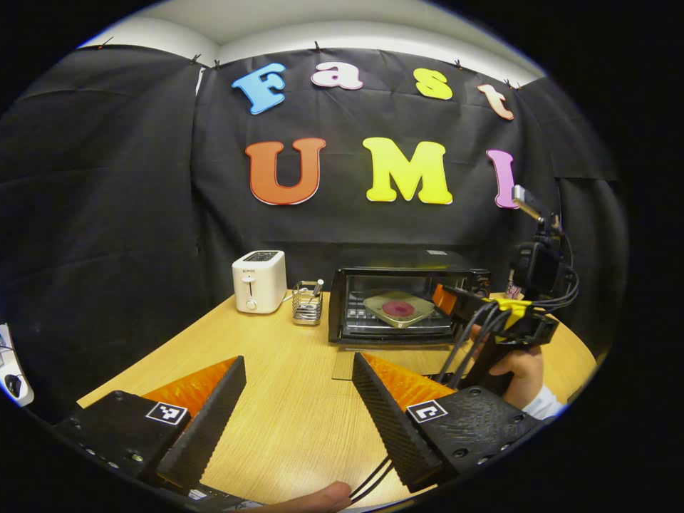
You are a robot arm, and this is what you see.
Prompt: What is the Euclidean distance between the white toaster at 259,281 and the point at 449,199 in millimeters? No need to be exact. Reply in plain English.
Response: That's roughly 832 millimeters.

Prompt: So how far away from us is the point at 370,315 in this picture in millimeters? No need to be exact. Reply in plain English.
Response: It's roughly 541 millimeters from the lens.

Prompt: From where the camera sits, does the white toaster at 259,281 lie nearer than the point at 407,412? True or false?
Response: false

